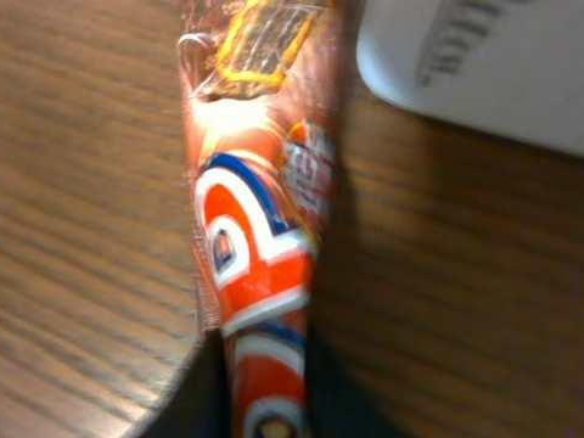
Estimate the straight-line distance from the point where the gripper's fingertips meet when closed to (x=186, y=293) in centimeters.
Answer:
2.5

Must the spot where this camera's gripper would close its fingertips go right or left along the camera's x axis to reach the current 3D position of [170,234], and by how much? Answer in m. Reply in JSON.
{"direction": "left", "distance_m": 0.024}

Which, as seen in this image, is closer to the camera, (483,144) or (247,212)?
(247,212)

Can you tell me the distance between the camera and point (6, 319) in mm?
103

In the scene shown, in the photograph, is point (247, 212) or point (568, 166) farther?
point (568, 166)

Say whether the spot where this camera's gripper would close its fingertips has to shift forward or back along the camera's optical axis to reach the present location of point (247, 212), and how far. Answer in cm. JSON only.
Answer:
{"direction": "back", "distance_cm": 2.3}

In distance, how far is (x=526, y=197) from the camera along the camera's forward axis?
0.104 m

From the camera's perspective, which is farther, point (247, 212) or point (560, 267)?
point (560, 267)

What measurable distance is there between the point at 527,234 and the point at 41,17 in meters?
0.153

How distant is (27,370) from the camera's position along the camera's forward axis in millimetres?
100

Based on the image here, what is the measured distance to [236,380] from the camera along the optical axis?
0.072 m

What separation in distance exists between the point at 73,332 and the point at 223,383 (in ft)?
0.181

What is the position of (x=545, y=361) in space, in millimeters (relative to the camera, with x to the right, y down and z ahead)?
(59, 34, 98)

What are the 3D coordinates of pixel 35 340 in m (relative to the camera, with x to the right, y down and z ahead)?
(-0.070, 0.033, 0.102)

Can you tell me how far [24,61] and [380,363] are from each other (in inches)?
5.31

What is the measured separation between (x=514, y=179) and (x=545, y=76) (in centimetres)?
3.0

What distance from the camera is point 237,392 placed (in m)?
0.072

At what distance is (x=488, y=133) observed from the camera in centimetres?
10.7

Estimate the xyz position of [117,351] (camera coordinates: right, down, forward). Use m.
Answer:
(-0.046, 0.035, 0.101)

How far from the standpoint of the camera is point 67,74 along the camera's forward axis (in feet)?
0.371

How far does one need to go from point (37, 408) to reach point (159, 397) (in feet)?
0.113

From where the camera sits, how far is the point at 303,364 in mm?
72

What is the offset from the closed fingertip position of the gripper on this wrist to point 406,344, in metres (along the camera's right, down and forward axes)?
(0.037, -0.004, 0.005)

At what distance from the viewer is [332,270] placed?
0.102 metres

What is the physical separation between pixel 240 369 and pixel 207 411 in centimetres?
1.2
